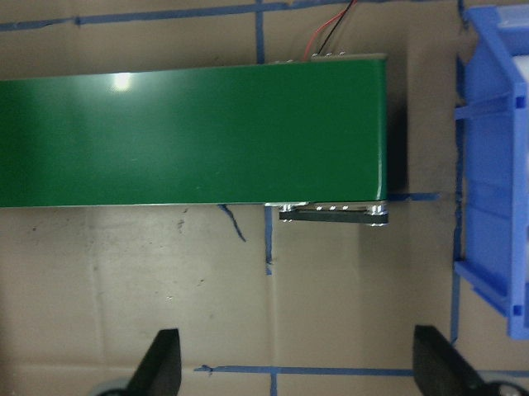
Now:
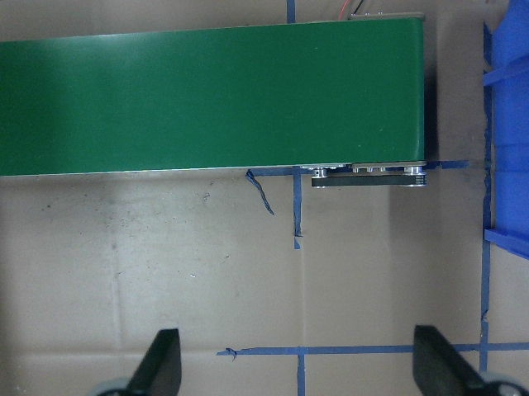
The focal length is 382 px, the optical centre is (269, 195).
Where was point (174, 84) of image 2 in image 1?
[143, 123]
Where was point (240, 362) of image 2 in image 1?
[215, 378]
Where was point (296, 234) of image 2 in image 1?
[267, 261]
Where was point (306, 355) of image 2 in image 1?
[278, 375]
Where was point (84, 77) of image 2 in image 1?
[57, 115]
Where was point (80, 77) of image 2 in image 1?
[53, 115]
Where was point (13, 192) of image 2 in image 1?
[1, 215]
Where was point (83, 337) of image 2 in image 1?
[69, 350]
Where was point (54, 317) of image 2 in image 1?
[42, 331]
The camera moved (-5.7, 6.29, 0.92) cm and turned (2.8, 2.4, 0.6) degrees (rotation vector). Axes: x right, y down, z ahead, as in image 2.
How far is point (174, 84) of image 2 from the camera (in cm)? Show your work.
In image 1: (143, 123)
Lens distortion: small
Corrected for the turn = (143, 123) rotated by (-2.8, -2.4, -0.6) degrees = (125, 143)
Disparity in y = 143 - 84 = 59 px
Pixels from centre = 143 - 195 = -52 px
Depth = (focal length * move down - pixels from centre * move ahead) / disparity = (382 * 6.29 - (-52) * 0.92) / 59 = (2402.78 - (-47.84)) / 59 = 2450.62 / 59 = 41.5 cm
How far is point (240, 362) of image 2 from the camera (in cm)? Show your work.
In image 1: (215, 378)
Lens distortion: small
Corrected for the turn = (215, 378) rotated by (-2.8, -2.4, -0.6) degrees = (199, 404)
Disparity in y = 404 - 362 = 42 px
Pixels from centre = 404 - 195 = 209 px
Depth = (focal length * move down - pixels from centre * move ahead) / disparity = (382 * 6.29 - 209 * 0.92) / 42 = (2402.78 - 192.28) / 42 = 2210.5 / 42 = 52.6 cm
